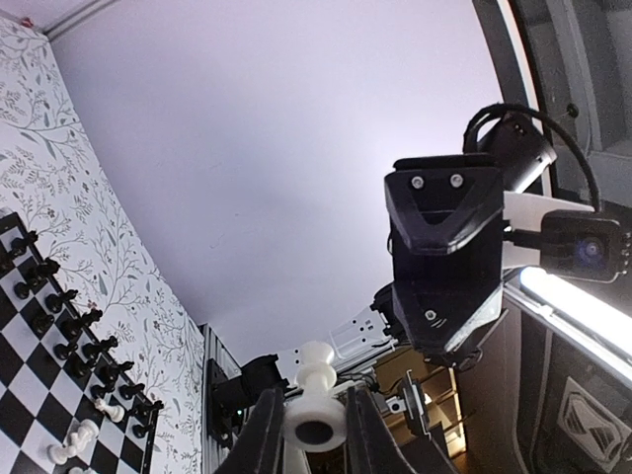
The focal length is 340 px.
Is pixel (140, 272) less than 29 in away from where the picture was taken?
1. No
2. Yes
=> 2. Yes
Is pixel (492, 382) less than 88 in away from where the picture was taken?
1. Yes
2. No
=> 2. No
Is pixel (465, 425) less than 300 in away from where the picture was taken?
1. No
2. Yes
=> 2. Yes
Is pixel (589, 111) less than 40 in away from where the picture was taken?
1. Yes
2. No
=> 2. No
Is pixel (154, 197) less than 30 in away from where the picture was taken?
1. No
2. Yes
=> 2. Yes
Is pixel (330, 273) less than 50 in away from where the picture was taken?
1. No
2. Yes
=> 2. Yes
